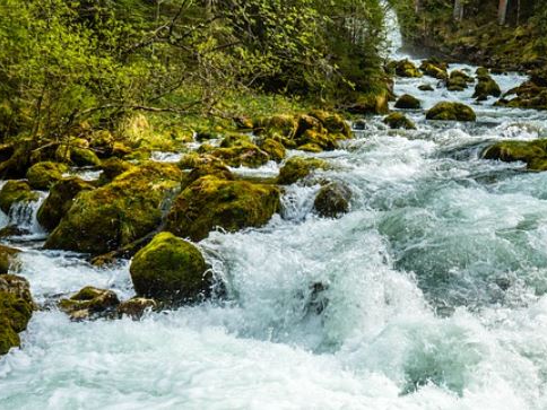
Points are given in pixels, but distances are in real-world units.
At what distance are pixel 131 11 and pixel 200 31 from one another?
17.5ft

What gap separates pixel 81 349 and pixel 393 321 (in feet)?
10.9

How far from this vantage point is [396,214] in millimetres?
10364

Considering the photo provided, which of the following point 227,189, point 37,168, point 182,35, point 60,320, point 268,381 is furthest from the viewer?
point 37,168

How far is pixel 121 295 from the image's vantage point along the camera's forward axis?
783 cm

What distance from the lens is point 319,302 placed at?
24.1ft

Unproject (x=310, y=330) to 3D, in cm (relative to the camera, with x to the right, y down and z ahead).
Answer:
(45, 150, 701)

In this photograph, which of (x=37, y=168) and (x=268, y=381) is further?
(x=37, y=168)

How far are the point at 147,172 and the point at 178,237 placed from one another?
3015 mm

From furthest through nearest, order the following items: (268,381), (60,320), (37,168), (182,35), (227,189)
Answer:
(37,168) → (227,189) → (182,35) → (60,320) → (268,381)

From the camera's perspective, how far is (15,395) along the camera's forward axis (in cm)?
556

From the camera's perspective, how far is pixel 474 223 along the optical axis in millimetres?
9727

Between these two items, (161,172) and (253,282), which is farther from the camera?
(161,172)

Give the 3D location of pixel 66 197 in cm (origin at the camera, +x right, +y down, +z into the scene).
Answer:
(-359, -14, 1119)

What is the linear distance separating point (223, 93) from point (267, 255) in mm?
2440

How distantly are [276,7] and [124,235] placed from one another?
14.9ft

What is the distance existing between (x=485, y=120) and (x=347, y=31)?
27.0 feet

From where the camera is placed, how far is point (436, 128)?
21404 mm

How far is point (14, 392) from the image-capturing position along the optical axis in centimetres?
563

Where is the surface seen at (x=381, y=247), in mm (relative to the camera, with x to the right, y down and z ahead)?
(1647, 652, 8753)

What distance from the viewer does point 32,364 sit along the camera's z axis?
6.15 m

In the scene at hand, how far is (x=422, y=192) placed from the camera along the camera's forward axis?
39.6ft

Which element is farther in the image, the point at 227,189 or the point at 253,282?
the point at 227,189
